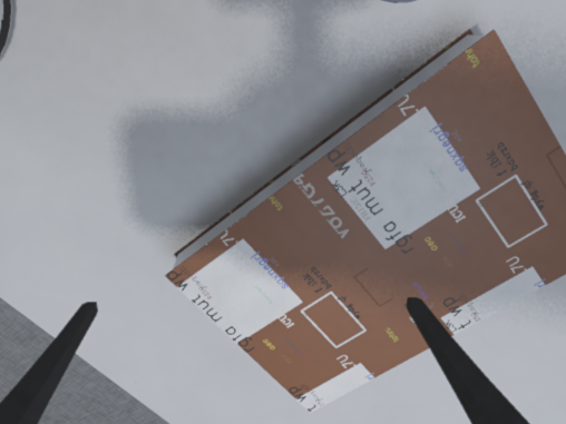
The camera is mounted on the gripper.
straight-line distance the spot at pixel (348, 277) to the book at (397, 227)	3.4 centimetres.
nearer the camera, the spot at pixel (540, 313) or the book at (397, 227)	The book at (397, 227).
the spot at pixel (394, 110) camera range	17.0 centimetres.
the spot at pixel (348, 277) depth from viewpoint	20.3 centimetres.
